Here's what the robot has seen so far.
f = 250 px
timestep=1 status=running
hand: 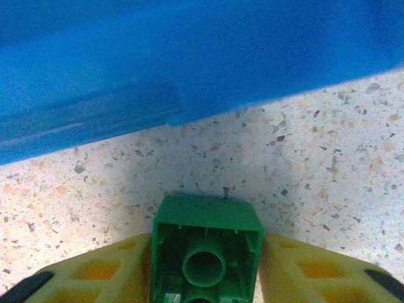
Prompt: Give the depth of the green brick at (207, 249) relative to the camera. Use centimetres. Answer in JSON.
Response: {"answer_cm": 7.4}

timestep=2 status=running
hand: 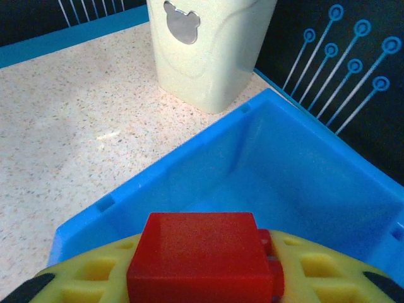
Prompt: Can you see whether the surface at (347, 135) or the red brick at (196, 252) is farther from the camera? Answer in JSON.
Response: {"answer": "surface at (347, 135)"}

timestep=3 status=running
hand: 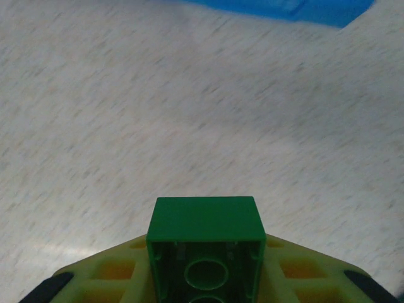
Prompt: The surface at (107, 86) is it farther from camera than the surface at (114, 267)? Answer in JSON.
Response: {"answer": true}

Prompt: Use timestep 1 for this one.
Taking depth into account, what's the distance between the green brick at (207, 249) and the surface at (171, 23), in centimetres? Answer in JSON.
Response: {"answer_cm": 7.3}

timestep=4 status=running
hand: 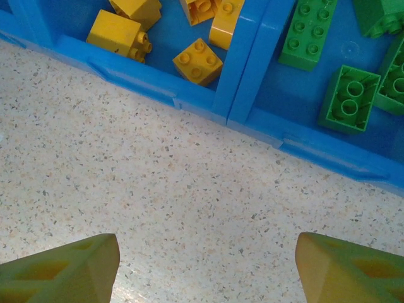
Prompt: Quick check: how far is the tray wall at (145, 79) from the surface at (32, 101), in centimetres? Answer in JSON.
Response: {"answer_cm": 14.3}

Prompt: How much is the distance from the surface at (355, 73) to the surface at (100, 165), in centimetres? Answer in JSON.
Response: {"answer_cm": 23.5}

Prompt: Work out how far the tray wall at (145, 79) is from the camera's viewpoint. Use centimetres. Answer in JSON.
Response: {"answer_cm": 17.7}

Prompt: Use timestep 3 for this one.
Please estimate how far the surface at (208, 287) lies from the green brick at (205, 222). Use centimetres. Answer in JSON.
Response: {"answer_cm": 2.1}

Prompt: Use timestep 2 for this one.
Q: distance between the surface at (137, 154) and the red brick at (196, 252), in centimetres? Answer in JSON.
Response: {"answer_cm": 25.5}

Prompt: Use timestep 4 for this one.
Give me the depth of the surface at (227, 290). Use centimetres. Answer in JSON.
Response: {"answer_cm": 21.2}

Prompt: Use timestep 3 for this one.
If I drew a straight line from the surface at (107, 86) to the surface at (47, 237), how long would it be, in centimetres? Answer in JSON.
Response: {"answer_cm": 14.4}

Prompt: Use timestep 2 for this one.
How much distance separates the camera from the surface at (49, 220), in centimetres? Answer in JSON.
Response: {"answer_cm": 26.1}

